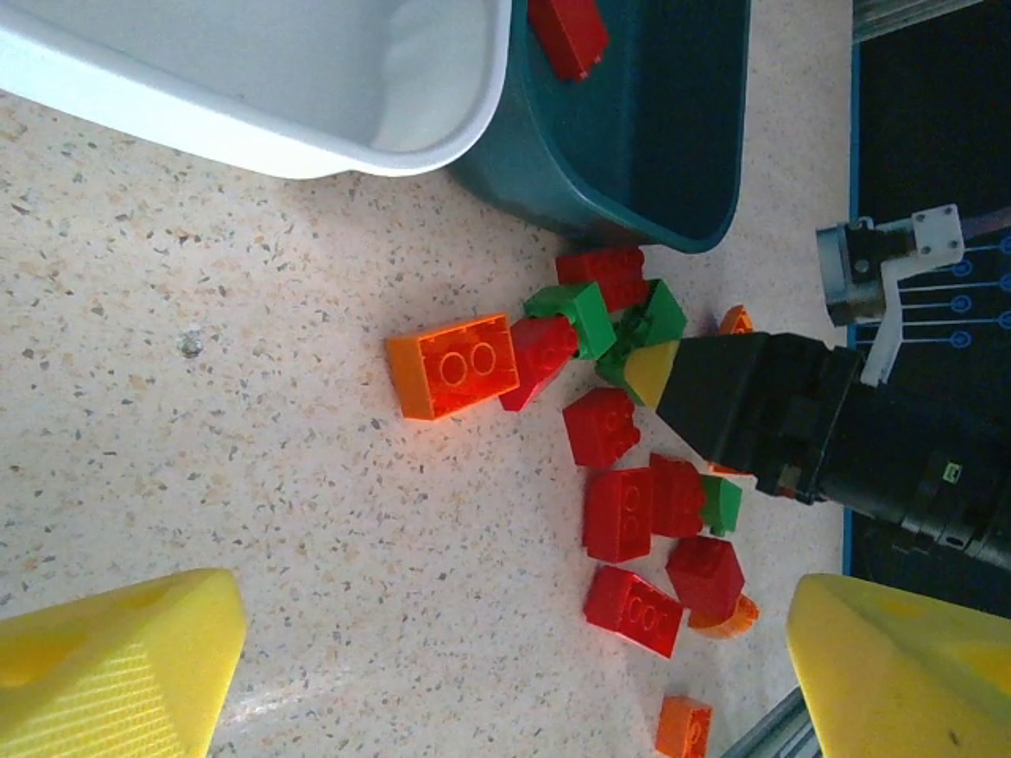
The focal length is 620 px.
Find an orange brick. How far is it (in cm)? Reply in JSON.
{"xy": [454, 367], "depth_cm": 23.8}
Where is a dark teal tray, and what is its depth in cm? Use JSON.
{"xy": [623, 157], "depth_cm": 33.9}
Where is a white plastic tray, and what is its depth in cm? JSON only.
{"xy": [281, 87], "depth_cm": 20.4}
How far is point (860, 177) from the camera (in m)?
0.692
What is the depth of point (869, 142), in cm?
68.5
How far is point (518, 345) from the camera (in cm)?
26.4
